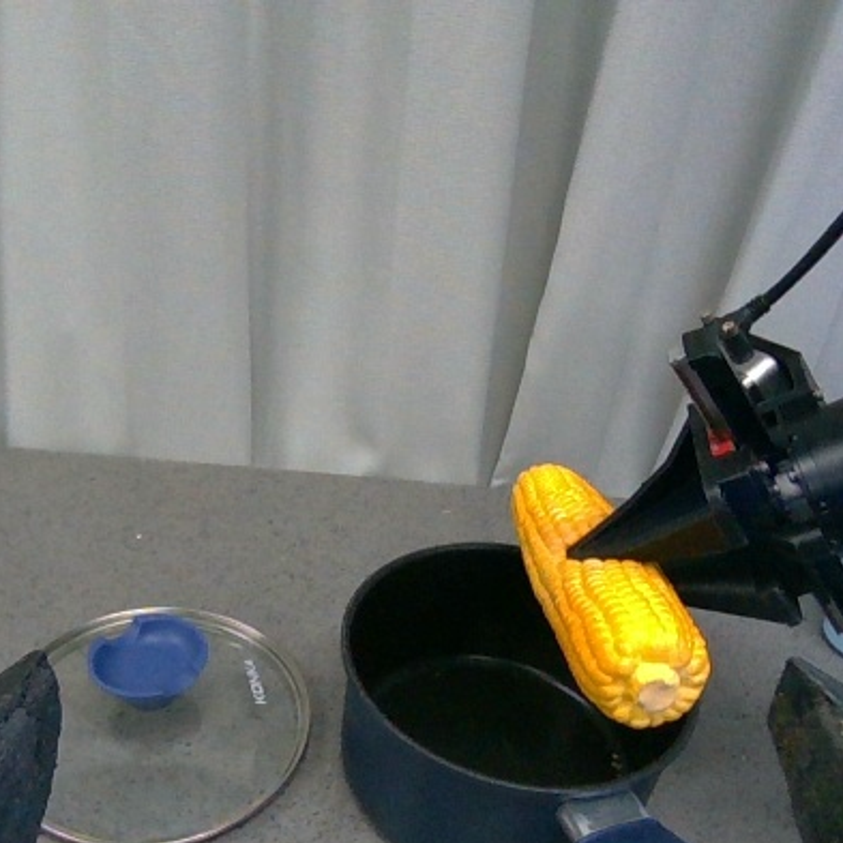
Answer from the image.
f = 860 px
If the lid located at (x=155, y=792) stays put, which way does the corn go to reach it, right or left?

left

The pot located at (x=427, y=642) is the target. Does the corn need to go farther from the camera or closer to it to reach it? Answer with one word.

farther

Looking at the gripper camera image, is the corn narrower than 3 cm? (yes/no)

No.

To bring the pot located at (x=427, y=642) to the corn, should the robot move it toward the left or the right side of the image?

right

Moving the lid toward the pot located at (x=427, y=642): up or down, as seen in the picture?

up

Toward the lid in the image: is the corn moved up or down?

down

